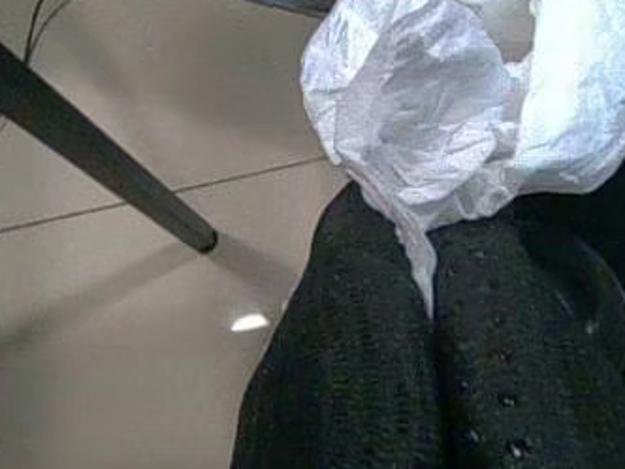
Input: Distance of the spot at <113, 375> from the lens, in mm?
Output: 769
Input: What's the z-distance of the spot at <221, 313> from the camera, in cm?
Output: 76.3
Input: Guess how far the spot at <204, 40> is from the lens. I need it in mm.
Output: 845
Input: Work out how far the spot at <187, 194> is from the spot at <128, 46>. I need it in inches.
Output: 7.7
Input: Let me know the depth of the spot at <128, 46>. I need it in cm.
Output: 85.8
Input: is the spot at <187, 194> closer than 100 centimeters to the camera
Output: yes
